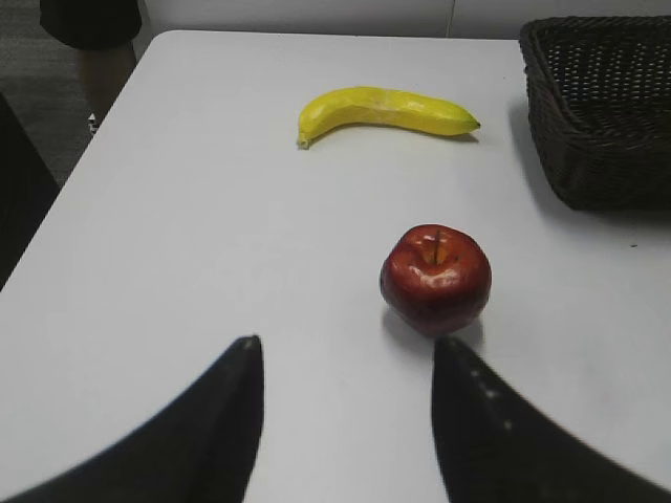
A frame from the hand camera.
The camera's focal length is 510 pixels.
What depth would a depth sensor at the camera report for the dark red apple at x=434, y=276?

It's roughly 13in from the lens.

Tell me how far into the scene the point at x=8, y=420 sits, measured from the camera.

Roughly 13in from the viewpoint.

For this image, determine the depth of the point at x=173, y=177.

19in or so.

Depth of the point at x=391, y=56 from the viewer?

I'd say 24in.

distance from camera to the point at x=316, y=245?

Approximately 17in.

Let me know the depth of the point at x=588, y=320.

It's about 15in away.

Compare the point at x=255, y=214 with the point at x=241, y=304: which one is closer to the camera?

The point at x=241, y=304, I think.

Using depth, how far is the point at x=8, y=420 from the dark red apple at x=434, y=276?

Roughly 11in.

